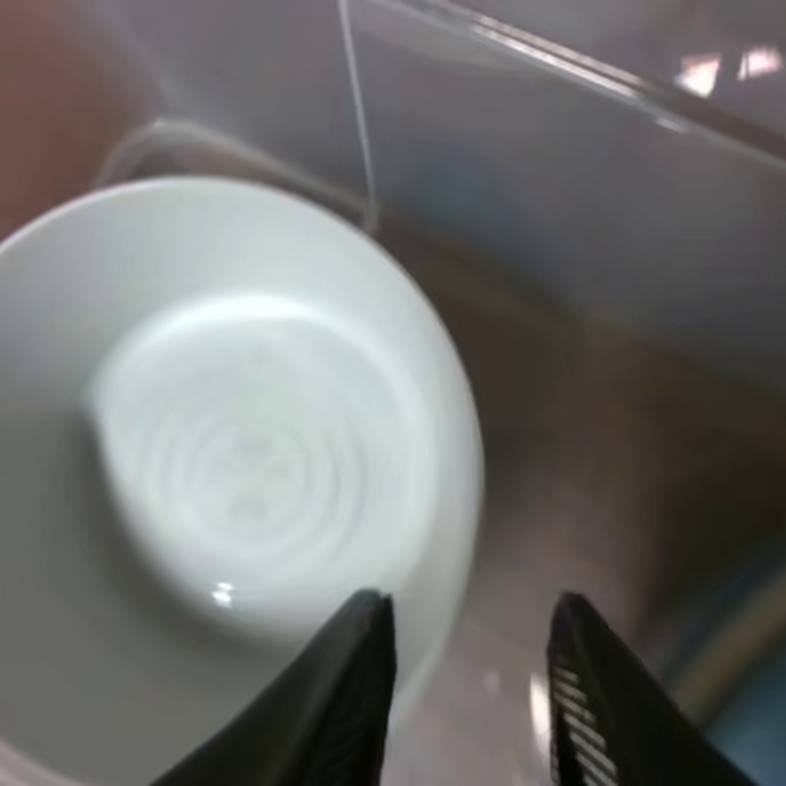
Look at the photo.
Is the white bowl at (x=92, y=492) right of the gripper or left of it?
Left
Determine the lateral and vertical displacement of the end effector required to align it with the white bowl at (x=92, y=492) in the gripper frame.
4 inches to the left and 1 inch down
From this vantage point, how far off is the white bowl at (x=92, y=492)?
7 inches
